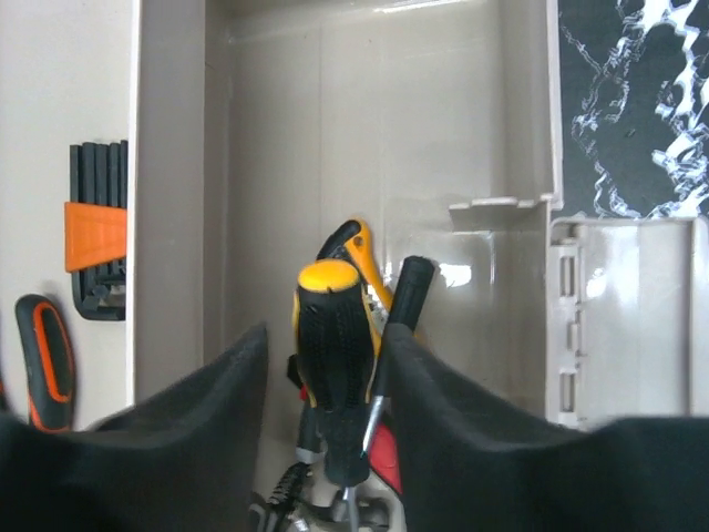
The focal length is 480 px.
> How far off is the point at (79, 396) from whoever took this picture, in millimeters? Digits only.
210
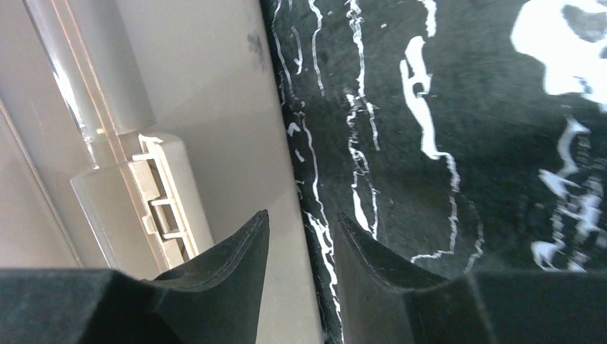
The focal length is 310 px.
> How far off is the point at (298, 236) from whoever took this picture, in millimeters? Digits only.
250
